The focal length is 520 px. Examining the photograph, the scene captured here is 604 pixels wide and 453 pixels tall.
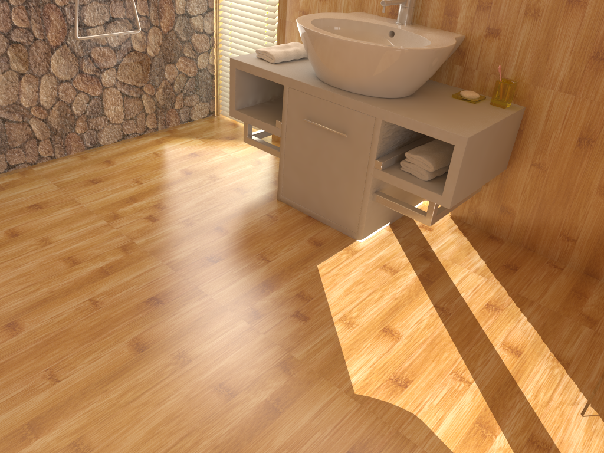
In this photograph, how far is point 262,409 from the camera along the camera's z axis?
4.65 feet

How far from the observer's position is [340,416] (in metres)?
1.42

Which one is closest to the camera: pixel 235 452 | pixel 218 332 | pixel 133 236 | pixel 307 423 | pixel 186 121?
pixel 235 452

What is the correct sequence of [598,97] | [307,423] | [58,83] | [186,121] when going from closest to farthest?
[307,423], [598,97], [58,83], [186,121]

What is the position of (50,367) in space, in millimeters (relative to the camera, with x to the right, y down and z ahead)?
(-712, 400, 1480)

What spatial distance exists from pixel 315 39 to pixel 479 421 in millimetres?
1387

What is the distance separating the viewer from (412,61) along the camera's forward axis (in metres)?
1.82

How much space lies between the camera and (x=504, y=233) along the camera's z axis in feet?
7.42

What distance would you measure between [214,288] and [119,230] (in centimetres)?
54

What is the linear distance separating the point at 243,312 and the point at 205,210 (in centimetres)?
68

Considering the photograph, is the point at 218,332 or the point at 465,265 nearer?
the point at 218,332

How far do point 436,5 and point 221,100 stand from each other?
152cm

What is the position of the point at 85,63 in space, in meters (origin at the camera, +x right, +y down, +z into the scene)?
(-1.02, -0.77, 2.47)

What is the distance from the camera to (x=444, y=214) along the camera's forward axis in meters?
2.00

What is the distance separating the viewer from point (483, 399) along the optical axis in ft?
4.95

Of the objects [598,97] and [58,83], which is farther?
[58,83]

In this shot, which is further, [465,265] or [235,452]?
[465,265]

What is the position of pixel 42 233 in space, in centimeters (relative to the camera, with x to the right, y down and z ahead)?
(-101, 3, 204)

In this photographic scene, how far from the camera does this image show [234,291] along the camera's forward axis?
1.83m

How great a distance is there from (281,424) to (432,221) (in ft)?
3.09

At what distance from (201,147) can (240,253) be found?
102 cm

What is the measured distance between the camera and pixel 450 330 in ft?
5.72

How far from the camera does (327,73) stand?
2.00 m
